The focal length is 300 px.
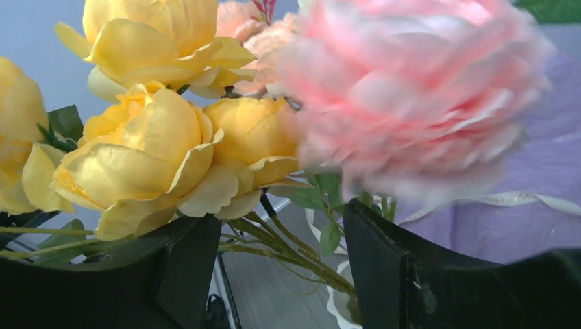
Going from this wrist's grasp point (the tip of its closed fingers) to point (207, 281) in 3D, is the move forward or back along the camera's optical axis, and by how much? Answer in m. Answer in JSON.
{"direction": "back", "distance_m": 0.026}

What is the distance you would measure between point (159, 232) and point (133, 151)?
1.10 inches

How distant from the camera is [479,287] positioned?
0.156 ft

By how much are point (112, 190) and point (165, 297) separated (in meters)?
0.04

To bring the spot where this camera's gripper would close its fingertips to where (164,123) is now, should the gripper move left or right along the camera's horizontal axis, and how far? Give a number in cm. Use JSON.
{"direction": "left", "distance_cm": 3.9}

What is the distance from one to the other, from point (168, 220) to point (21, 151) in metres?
0.08

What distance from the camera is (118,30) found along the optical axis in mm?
104

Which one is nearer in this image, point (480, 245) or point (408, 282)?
point (408, 282)

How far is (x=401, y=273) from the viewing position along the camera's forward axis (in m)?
0.08

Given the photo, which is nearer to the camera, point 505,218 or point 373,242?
point 373,242

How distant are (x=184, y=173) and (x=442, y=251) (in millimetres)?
84

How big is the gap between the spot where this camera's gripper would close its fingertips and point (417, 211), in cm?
43.6

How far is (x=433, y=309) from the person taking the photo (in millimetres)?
61

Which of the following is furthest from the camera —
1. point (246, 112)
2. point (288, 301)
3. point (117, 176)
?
point (288, 301)

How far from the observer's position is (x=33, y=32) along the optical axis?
0.52 m

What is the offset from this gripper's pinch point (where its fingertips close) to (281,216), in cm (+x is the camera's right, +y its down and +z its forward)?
(-0.9, 10.0, 58.0)

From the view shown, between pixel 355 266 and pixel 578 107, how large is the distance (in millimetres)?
594

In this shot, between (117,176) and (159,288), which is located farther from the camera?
(117,176)

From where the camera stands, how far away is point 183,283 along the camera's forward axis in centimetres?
9.5

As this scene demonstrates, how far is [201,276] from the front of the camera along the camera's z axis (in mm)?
114

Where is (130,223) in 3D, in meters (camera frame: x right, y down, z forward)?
(-0.057, 0.020, 0.107)

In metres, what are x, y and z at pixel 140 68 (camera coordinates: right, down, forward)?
(-0.057, -0.039, 0.114)

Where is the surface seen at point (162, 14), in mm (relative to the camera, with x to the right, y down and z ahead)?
(-47, -59, 112)

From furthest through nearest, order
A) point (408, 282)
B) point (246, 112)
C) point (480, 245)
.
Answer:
1. point (480, 245)
2. point (246, 112)
3. point (408, 282)

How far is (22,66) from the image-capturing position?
53.7 centimetres

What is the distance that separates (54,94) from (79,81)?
0.05m

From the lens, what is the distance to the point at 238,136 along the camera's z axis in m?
0.12
